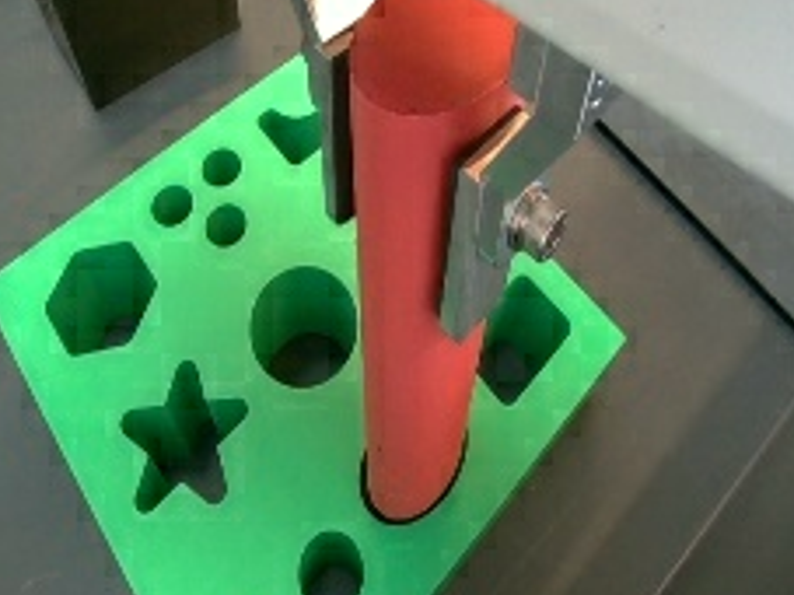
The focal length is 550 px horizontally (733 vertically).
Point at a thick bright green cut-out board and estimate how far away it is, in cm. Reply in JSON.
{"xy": [211, 579], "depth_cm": 22.3}
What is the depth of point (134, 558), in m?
0.225
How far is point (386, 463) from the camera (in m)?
0.208
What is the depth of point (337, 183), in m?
0.149
